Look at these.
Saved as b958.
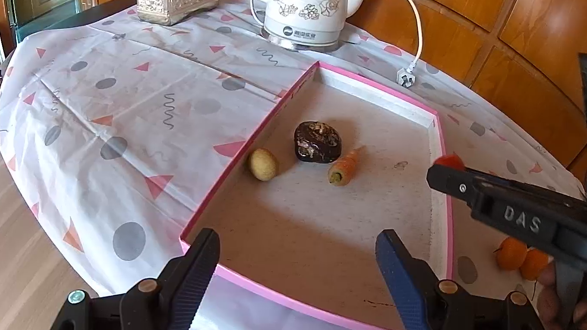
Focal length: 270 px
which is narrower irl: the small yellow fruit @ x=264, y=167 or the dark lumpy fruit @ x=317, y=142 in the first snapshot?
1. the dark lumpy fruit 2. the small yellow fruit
2. the small yellow fruit

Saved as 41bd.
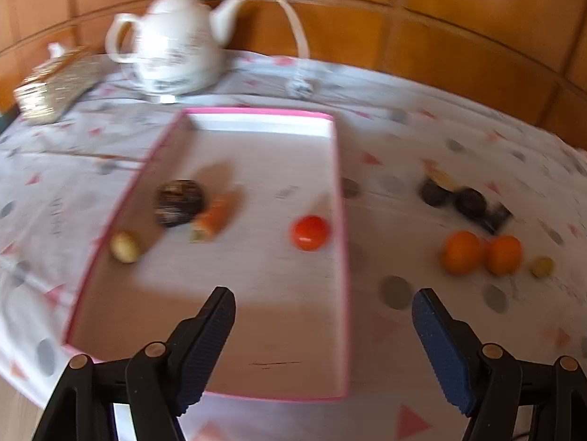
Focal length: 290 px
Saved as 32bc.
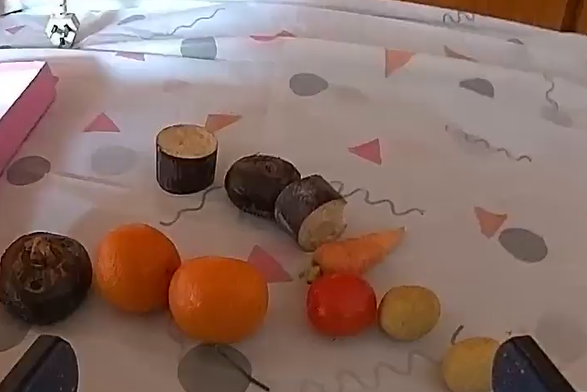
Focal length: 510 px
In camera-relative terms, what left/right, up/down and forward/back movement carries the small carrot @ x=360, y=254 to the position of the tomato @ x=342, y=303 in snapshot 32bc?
left: 12 mm, down: 17 mm, back: 29 mm

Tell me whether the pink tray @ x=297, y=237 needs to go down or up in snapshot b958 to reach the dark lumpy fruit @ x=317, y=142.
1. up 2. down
1. up

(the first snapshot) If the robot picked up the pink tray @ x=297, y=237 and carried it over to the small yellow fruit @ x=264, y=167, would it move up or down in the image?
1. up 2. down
1. up

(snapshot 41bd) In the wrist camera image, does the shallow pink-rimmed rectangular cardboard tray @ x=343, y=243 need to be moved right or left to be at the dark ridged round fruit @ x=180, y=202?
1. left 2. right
1. left

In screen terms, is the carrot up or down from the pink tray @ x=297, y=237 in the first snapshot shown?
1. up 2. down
1. up

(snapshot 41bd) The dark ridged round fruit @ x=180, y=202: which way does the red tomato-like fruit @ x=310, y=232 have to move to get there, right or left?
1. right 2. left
2. left

